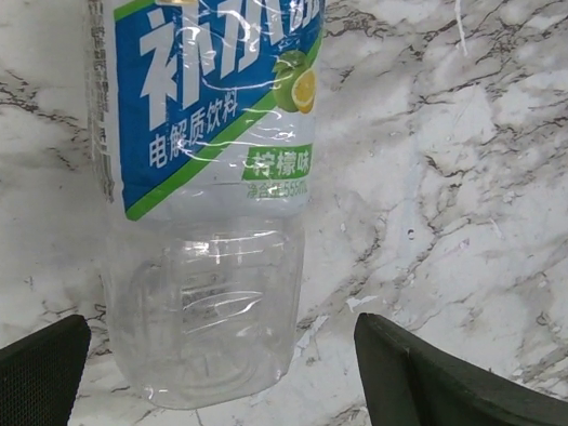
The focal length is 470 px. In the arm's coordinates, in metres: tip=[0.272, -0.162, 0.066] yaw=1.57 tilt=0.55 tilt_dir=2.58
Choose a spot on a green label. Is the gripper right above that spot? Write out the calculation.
Green label: at (275, 162)
Spot straight below the gripper: (181, 254)
Error right in the image: about 0.014 m
Error up in the image: about 0.052 m
Image right, in the arm's axes = (cos(yaw), sin(yaw)) = (cos(1.57), sin(1.57)) = (0.001, 1.000)
Image up, in the arm's axes = (-sin(yaw), cos(yaw)) = (-1.000, 0.001)
Move = error right * image right + error up * image up = 0.014 * (0.001, 1.000) + 0.052 * (-1.000, 0.001) = (-0.052, 0.014) m
New position = tip + move = (0.272, -0.162) + (-0.052, 0.014) = (0.220, -0.148) m
Length of the move = sqrt((-0.052)^2 + 0.014^2) = 0.054 m
Lined up (within 0.02 m)? 0.054 >= 0.02, so no
